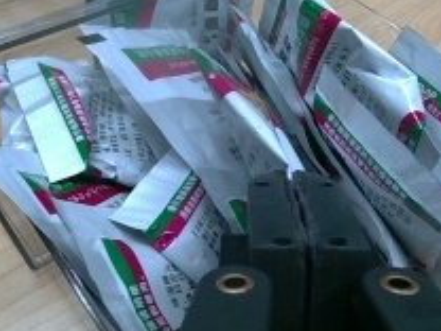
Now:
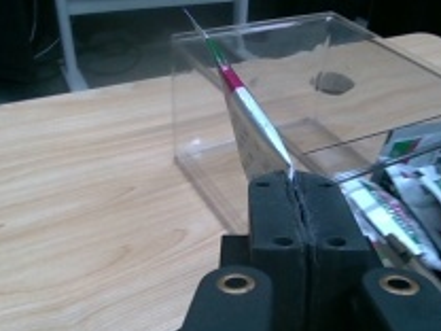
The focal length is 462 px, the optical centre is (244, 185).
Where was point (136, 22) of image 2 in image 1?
out of view
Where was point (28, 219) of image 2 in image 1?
out of view
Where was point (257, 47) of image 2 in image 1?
out of view
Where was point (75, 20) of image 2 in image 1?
out of view
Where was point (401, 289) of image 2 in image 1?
on the gripper
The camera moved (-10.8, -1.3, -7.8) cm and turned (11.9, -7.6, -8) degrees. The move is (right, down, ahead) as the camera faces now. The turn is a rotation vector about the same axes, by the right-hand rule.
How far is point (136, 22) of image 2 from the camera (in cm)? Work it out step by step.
In image 1: out of view, so can't triangulate
Estimated depth ≈ 216.8 cm
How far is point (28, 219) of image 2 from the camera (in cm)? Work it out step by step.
In image 1: out of view, so can't triangulate
Estimated depth ≈ 33.4 cm
